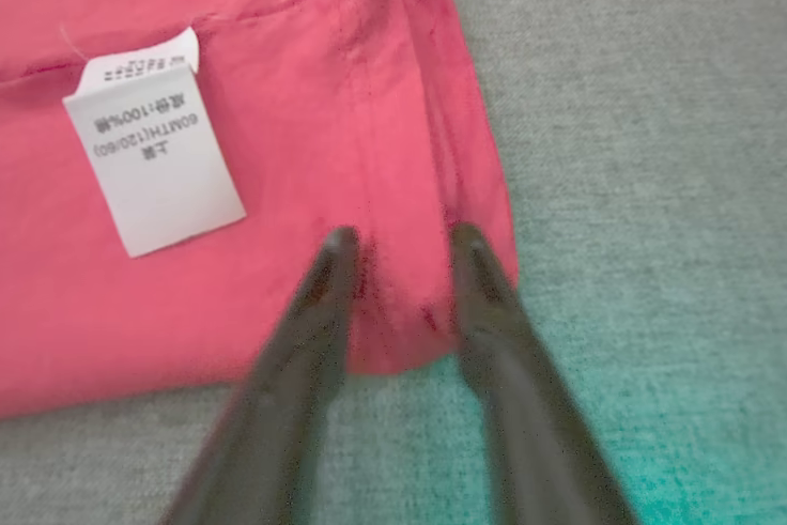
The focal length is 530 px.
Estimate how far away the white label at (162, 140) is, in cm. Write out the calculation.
Real size ≈ 2.4 cm
Edges: (92, 166), (209, 123)
Apparent size = √((209 − 92)² + (166 − 123)²) = 125 px
Distance = focal length × real size / apparent size = 530 × 2.4 / 125 = 10.2 cm
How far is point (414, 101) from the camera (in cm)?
11.4
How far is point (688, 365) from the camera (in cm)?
9.4
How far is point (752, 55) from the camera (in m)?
0.131
